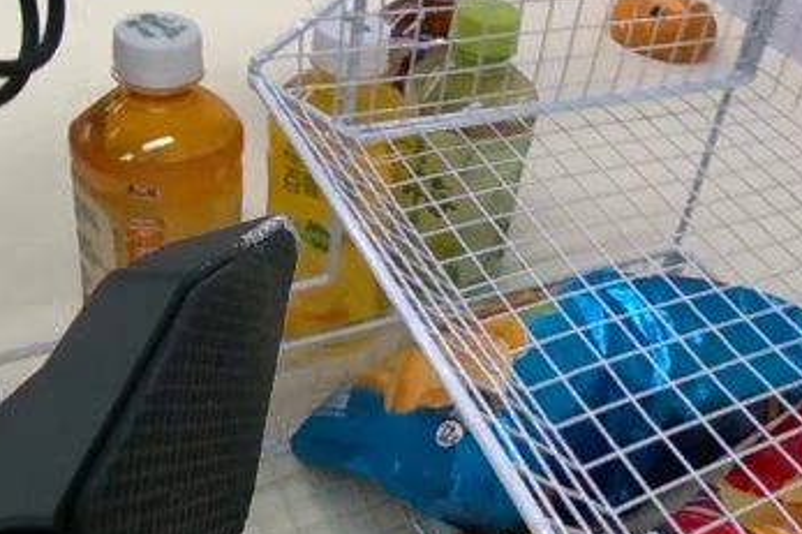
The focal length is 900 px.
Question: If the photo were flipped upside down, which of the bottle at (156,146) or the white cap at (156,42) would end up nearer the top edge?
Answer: The bottle.

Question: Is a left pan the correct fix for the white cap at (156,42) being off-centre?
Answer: Yes.

